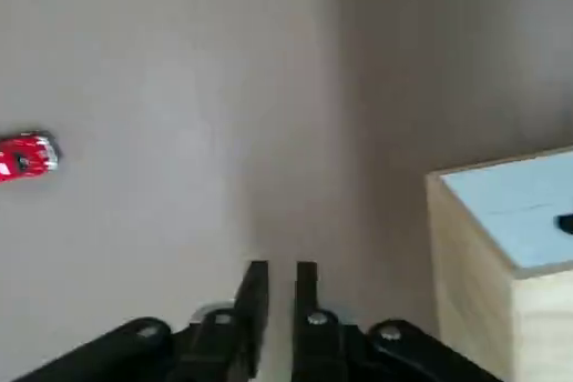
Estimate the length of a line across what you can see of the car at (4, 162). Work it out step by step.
Actual size ≈ 4.9 cm
Edge pixels: (0, 137), (8, 180)
Apparent size = √((8 − 0)² + (180 − 137)²) = 44 px
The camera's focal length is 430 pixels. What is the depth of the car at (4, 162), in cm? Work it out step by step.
Depth = focal length × actual size ÷ apparent size = 430 × 4.9 ÷ 44 = 47.9 cm
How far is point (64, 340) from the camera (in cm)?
55.7
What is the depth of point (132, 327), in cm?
11.5
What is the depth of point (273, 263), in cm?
53.2
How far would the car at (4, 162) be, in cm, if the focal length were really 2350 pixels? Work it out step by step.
Depth = focal length × actual size ÷ apparent size = 2350 × 4.9 ÷ 44 = 261.7 cm
